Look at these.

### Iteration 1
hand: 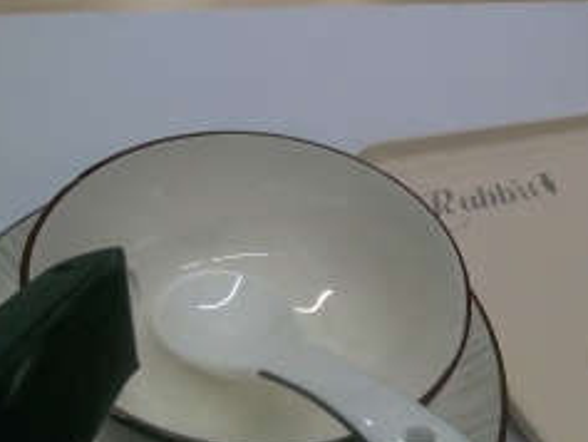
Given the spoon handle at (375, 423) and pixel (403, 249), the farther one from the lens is pixel (403, 249).
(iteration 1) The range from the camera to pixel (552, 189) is 30.8 centimetres.

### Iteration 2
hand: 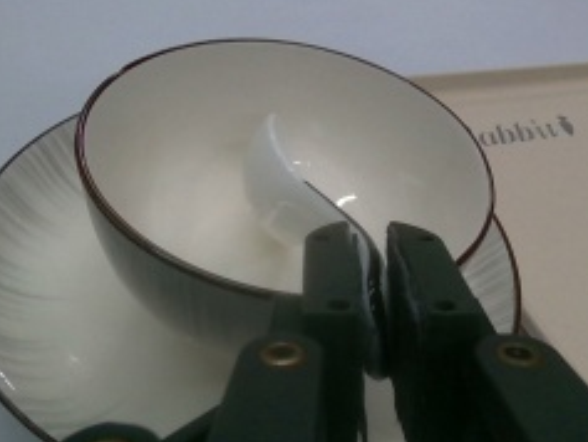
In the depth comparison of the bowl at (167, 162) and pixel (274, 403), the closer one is pixel (274, 403).

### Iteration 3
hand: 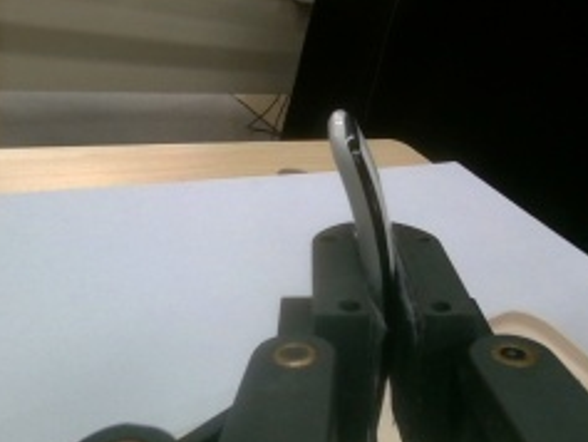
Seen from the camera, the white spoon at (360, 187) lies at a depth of 8.9 centimetres.
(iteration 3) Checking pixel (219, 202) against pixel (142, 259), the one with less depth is pixel (142, 259).
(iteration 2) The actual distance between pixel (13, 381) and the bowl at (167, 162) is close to 7.9 centimetres.
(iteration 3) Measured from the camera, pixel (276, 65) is 182.1 centimetres away.
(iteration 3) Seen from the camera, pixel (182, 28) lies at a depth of 156.3 centimetres.
